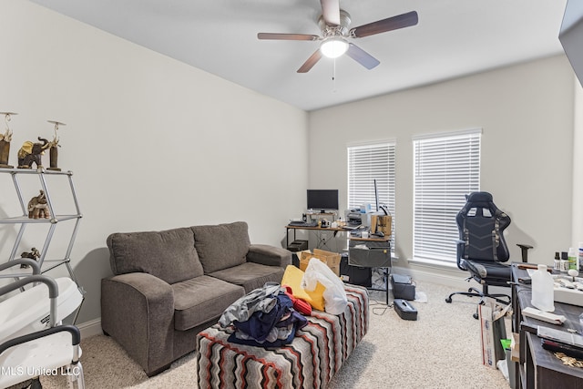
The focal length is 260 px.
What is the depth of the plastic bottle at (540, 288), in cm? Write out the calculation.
Edges: (541, 264), (543, 311)
True size ≈ 25.5 cm
Size in the image = √((543 − 541)² + (311 − 264)²) = 47 px
Distance from the camera = focal length × true size / size in the image = 260 × 25.5 / 47 = 141.1 cm
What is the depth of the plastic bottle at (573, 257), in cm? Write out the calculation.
Edges: (573, 247), (572, 269)
True size ≈ 16.1 cm
Size in the image = √((573 − 572)² + (269 − 247)²) = 22 px
Distance from the camera = focal length × true size / size in the image = 260 × 16.1 / 22 = 190.3 cm
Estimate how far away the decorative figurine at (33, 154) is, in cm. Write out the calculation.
Edges: (19, 149), (48, 148)
True size ≈ 20.0 cm
Size in the image = √((48 − 19)² + (149 − 148)²) = 29 px
Distance from the camera = focal length × true size / size in the image = 260 × 20.0 / 29 = 179.3 cm
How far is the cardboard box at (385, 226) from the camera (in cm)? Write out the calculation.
Edges: (385, 215), (385, 236)
True size ≈ 29.0 cm
Size in the image = 236 − 215 = 21 px
Distance from the camera = focal length × true size / size in the image = 260 × 29.0 / 21 = 359.0 cm
